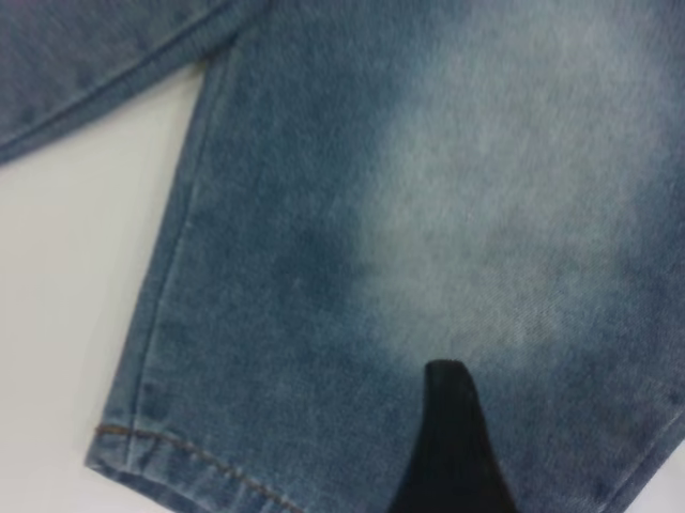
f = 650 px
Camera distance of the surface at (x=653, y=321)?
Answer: ~9.7 inches
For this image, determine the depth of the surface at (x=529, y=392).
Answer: ~9.9 inches
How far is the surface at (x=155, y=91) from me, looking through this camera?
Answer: ~10.1 inches
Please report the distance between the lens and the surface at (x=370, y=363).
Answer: ~9.9 inches
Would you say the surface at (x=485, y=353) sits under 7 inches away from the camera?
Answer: no
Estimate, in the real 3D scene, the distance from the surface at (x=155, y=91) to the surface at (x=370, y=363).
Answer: ~5.3 inches
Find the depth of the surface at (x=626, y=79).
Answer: ~9.7 inches
